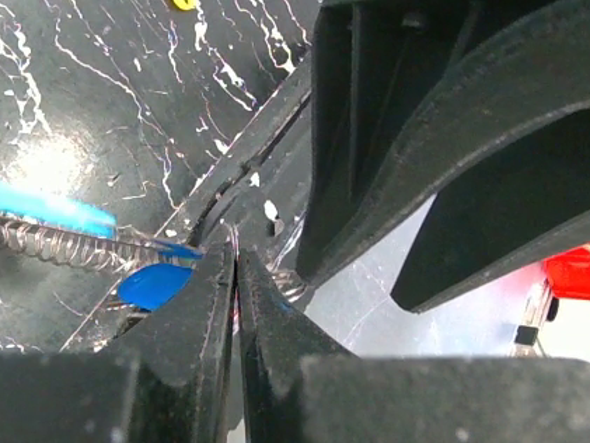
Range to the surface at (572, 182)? about 135 mm
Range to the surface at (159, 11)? about 356 mm
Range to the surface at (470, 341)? about 710 mm
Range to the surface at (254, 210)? about 430 mm
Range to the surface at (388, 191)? about 124 mm
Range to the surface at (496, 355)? about 770 mm
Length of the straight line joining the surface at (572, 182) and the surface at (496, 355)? about 692 mm
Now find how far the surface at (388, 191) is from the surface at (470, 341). about 637 mm
